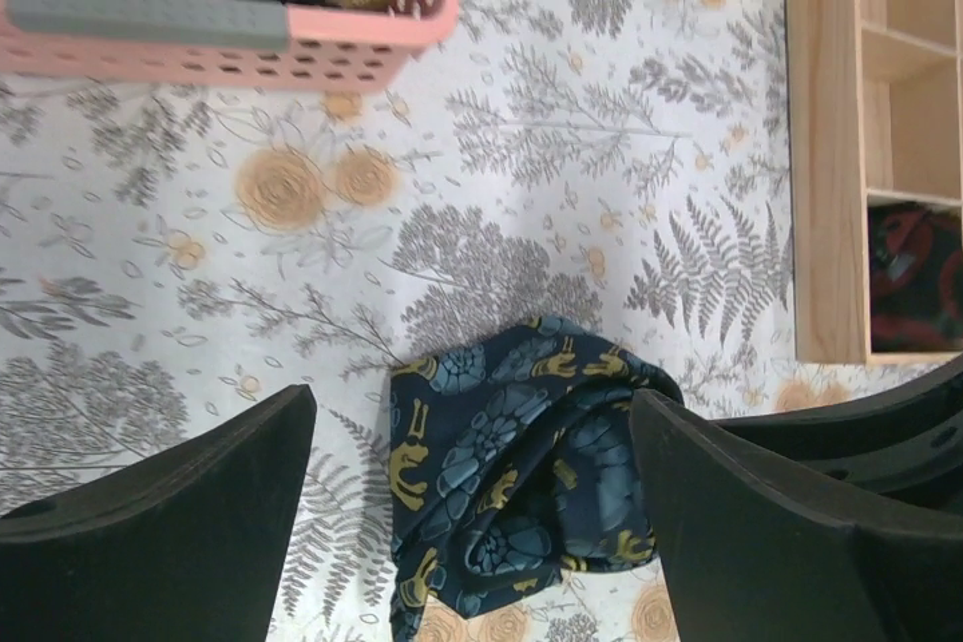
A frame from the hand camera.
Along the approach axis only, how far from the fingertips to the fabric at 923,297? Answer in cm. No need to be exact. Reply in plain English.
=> Roughly 17cm.
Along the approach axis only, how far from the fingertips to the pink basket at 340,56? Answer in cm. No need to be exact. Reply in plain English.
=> Roughly 16cm.
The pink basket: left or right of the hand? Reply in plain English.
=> Going by the photo, left.
